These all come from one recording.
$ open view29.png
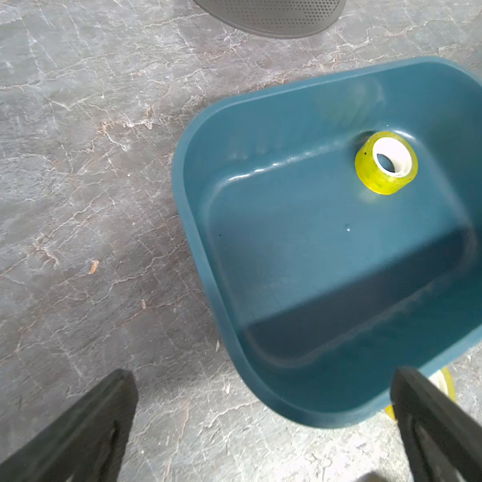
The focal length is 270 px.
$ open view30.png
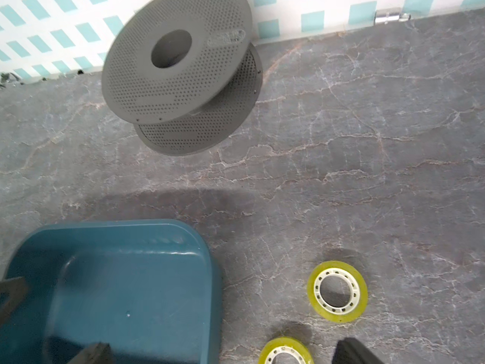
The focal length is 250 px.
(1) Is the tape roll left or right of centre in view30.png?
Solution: Right
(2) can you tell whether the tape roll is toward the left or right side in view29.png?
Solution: Right
